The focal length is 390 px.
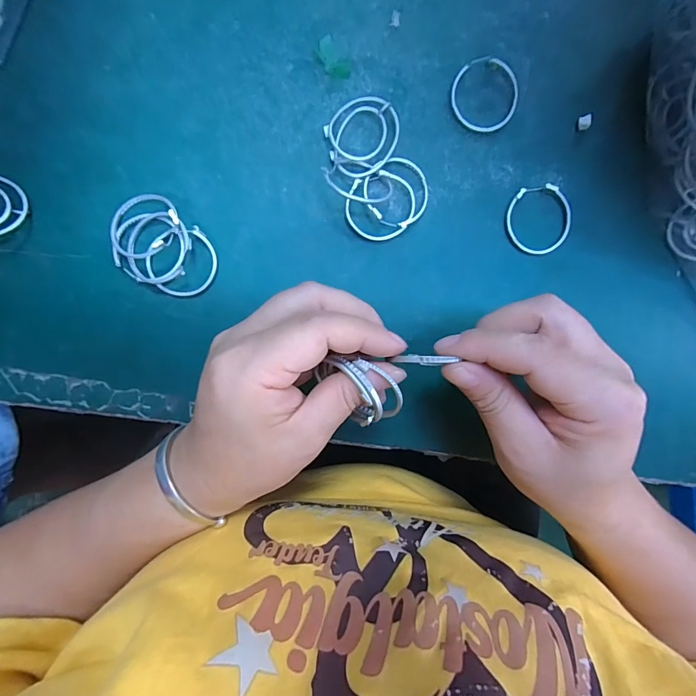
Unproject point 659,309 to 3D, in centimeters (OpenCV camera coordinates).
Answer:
(20.0, -2.5, 25.1)

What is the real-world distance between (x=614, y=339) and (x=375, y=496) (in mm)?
184

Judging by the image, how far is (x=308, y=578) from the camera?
0.539ft

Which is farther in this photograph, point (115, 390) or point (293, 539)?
point (115, 390)

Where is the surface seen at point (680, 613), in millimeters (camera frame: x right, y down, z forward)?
(172, 137, 202)

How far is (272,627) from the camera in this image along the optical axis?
0.14 m

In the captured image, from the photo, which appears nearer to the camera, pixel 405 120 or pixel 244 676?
pixel 244 676

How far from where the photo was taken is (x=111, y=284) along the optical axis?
0.23m

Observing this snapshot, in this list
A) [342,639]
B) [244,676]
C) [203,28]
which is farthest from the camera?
[203,28]

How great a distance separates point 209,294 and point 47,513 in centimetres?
14.1

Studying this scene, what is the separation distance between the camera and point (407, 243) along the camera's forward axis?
0.24 metres

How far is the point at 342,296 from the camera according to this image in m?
0.18

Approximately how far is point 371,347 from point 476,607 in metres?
0.12

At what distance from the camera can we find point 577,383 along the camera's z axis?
0.15 metres

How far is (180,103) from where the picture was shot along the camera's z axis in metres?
0.23

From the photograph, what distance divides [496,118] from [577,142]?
0.05 meters

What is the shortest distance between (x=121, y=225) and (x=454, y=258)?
0.646 ft

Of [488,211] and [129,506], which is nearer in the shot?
[129,506]

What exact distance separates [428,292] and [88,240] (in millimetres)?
203

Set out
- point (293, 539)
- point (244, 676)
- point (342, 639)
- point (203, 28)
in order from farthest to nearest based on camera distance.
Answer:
1. point (203, 28)
2. point (293, 539)
3. point (342, 639)
4. point (244, 676)

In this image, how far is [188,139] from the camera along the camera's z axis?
0.750 feet

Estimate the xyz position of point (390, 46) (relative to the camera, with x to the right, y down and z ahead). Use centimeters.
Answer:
(2.5, -17.8, 23.1)

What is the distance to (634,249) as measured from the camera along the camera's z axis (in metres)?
0.25
